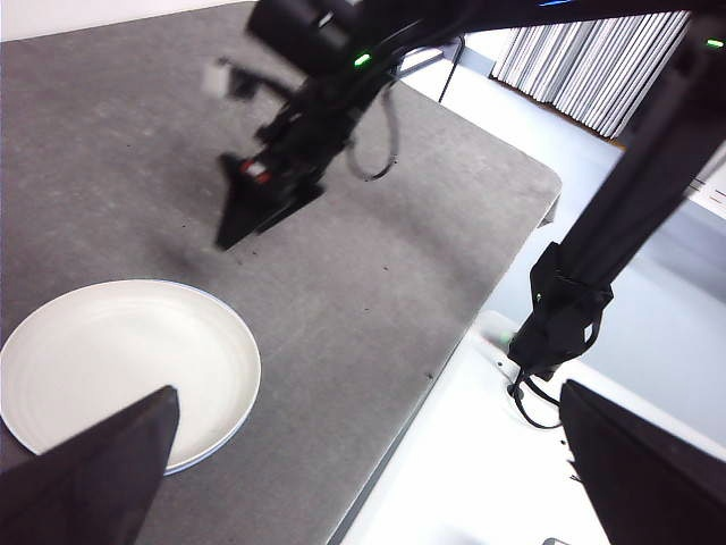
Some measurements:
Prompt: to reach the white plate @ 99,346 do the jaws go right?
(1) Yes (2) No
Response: (2)

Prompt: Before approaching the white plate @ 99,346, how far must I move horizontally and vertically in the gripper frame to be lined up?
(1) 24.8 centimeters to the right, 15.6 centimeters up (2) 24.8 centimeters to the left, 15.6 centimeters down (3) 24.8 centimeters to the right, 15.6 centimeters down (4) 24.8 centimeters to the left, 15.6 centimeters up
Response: (2)

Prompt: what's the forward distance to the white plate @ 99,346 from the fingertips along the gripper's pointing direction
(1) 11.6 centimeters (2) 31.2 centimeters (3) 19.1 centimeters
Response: (2)

